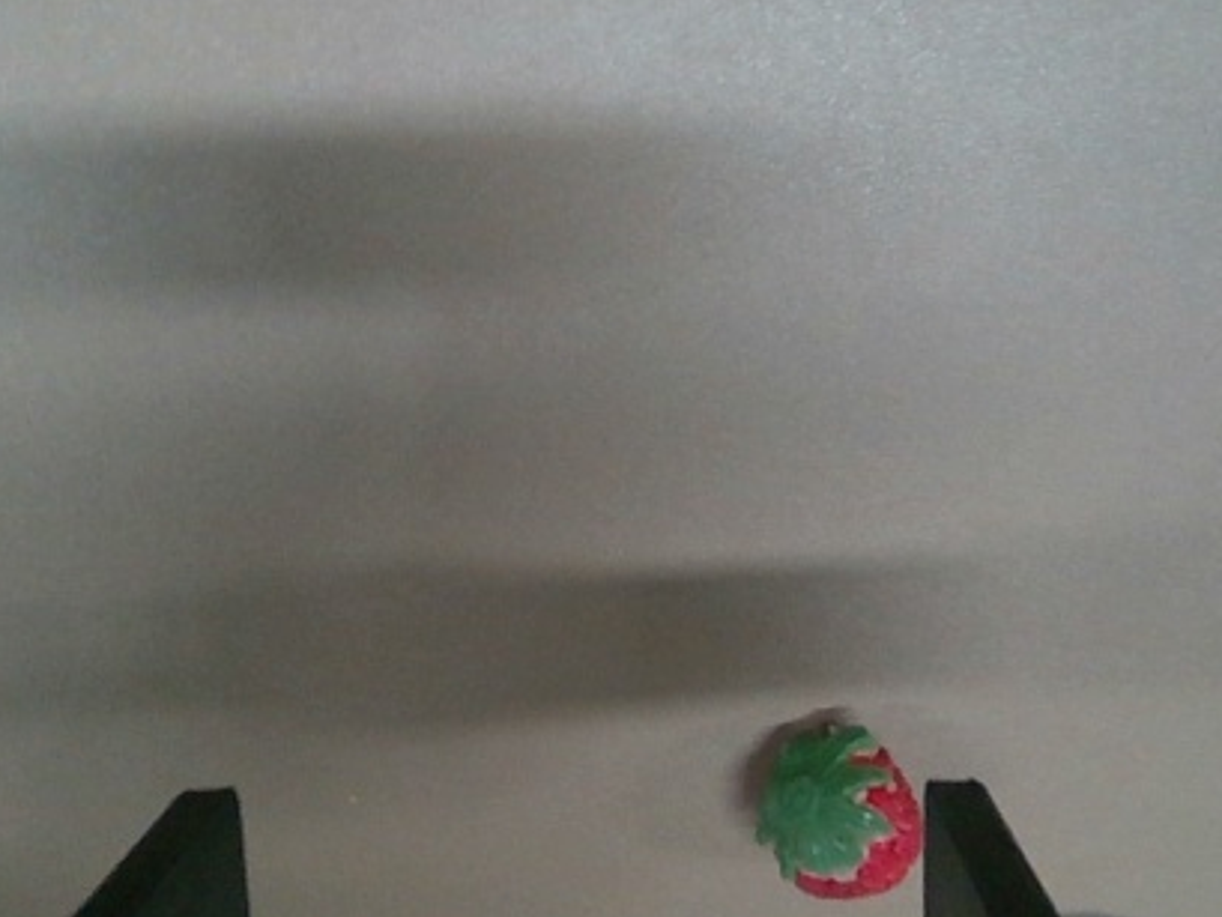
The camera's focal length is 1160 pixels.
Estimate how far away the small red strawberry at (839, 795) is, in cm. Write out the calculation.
True size: about 3.1 cm
Opposite edges: (839, 727), (839, 897)
Size in pixels = 897 - 727 = 170 px
Distance = focal length * true size / size in pixels = 1160 * 3.1 / 170 = 21.2 cm
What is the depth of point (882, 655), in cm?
23.3
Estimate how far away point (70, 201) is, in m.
0.21
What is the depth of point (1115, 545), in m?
0.23
